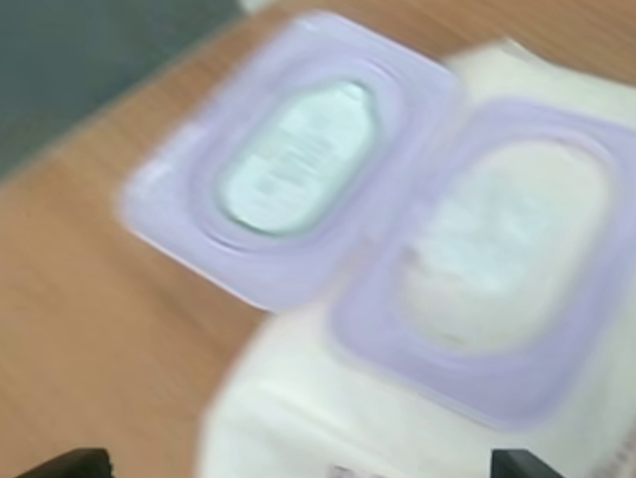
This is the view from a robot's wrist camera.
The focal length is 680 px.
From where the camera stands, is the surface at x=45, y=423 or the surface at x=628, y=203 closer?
surface at x=628, y=203
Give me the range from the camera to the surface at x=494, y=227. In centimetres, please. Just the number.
19.1
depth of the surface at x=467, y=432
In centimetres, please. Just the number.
16.6
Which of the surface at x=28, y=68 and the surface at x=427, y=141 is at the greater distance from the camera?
surface at x=28, y=68
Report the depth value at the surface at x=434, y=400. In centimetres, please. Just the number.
17.1
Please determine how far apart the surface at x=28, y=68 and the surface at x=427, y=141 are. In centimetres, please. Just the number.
19.5
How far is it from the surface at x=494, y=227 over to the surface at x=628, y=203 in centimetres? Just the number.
4.0
